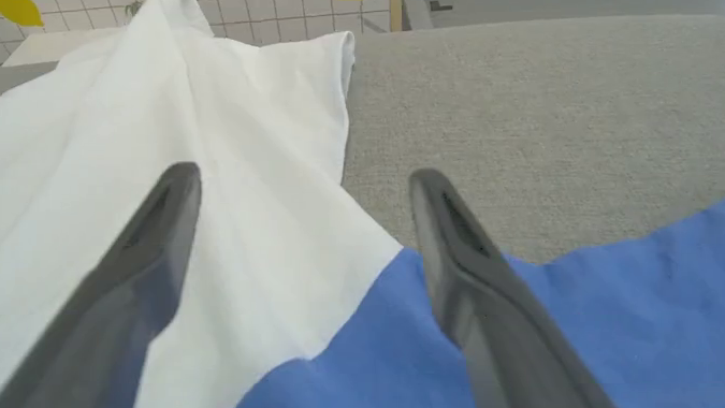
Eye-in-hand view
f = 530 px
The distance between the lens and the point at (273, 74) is 329 mm.
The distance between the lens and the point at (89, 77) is 328 mm.
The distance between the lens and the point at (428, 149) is 287 mm.
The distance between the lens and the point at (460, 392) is 194 mm.
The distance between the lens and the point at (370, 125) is 305 mm.
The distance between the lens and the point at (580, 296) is 219 mm.
